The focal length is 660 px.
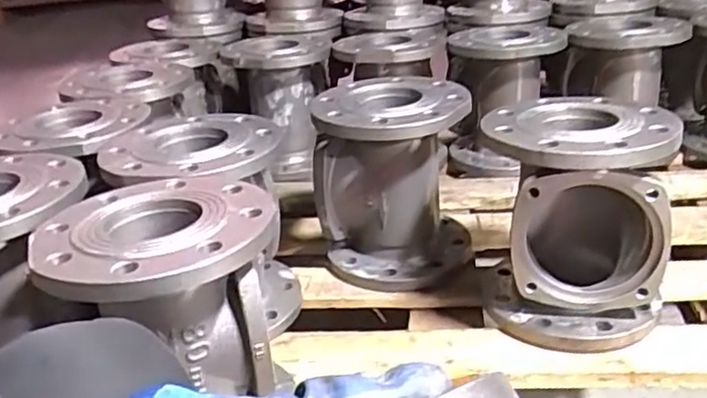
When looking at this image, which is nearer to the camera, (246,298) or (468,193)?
(246,298)

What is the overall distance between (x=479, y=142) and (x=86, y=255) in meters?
0.793

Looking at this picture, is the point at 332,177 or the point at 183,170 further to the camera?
the point at 332,177

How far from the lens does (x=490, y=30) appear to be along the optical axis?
1137mm

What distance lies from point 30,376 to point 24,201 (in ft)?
1.165

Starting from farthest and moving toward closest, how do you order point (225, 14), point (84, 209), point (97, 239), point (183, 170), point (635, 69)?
point (225, 14)
point (635, 69)
point (183, 170)
point (84, 209)
point (97, 239)

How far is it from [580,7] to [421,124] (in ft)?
1.944

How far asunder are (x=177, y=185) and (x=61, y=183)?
0.121 meters

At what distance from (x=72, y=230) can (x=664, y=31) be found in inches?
34.22

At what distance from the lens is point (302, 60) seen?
1.078m

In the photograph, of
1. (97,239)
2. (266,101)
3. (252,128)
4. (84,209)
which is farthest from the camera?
(266,101)

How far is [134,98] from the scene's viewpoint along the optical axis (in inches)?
36.36

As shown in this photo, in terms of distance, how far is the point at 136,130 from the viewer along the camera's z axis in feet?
2.572

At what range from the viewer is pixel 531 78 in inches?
42.65

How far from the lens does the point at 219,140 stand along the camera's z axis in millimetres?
733

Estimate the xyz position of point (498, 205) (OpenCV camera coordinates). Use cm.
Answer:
(22.5, 1.1, 102.8)

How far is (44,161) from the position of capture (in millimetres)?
700

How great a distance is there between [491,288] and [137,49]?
0.756 m

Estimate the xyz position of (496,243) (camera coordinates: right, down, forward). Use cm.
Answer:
(20.1, 6.2, 93.1)

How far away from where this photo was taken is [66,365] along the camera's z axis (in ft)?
0.975

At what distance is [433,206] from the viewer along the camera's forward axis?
2.754ft

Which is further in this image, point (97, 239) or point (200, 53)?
point (200, 53)

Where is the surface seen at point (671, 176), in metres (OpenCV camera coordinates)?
(0.497, -0.035, 1.034)
